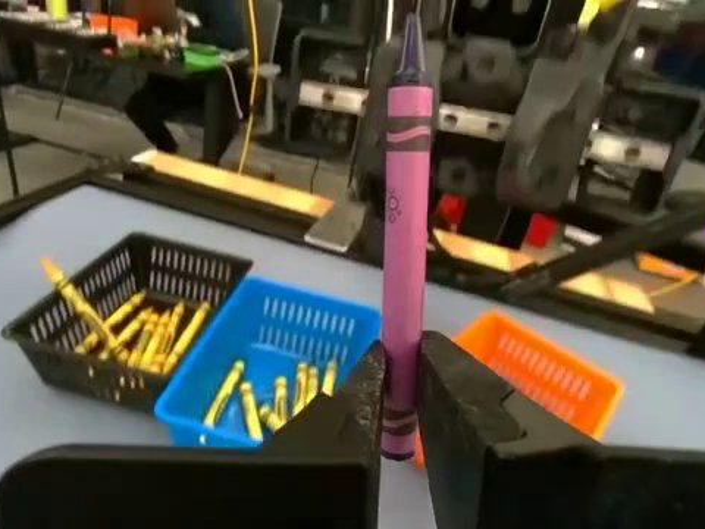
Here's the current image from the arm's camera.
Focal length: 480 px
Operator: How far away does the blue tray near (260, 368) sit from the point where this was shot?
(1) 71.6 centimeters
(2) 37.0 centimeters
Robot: (2)
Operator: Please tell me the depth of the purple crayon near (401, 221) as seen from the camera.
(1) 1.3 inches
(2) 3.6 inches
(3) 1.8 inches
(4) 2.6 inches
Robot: (2)
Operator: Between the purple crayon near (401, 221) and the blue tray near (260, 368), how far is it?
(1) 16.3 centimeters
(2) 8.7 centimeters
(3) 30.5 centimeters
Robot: (3)
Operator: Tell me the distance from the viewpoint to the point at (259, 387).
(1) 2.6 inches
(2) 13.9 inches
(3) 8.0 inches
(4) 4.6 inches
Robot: (2)
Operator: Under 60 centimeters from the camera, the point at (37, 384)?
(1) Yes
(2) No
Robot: (1)
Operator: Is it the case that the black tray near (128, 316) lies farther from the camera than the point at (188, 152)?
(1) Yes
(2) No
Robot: (2)
